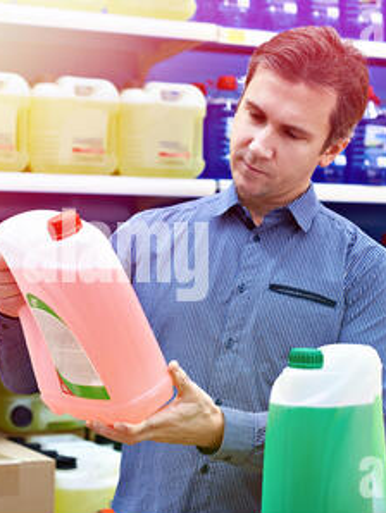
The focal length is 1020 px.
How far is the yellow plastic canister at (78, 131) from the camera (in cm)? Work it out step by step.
Opposite edges: (71, 76), (71, 174)
Real size ≈ 27.2 cm
Apparent size = 174 − 76 = 98 px
Distance = focal length × real size ÷ apparent size = 1020 × 27.2 ÷ 98 = 283.1 cm
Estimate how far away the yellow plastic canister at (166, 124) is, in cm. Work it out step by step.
Opposite edges: (161, 82), (161, 177)
Real size ≈ 27.2 cm
Apparent size = 177 − 82 = 95 px
Distance = focal length × real size ÷ apparent size = 1020 × 27.2 ÷ 95 = 292.0 cm
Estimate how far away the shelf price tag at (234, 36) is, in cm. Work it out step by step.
Opposite edges: (219, 35), (246, 38)
Real size ≈ 7.8 cm
Apparent size = √((246 − 219)² + (38 − 35)²) = 27 px
Distance = focal length × real size ÷ apparent size = 1020 × 7.8 ÷ 27 = 294.7 cm
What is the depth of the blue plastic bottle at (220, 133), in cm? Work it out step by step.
Opposite edges: (226, 75), (213, 178)
Real size ≈ 32.3 cm
Apparent size = √((226 − 213)² + (178 − 75)²) = 104 px
Distance = focal length × real size ÷ apparent size = 1020 × 32.3 ÷ 104 = 316.8 cm
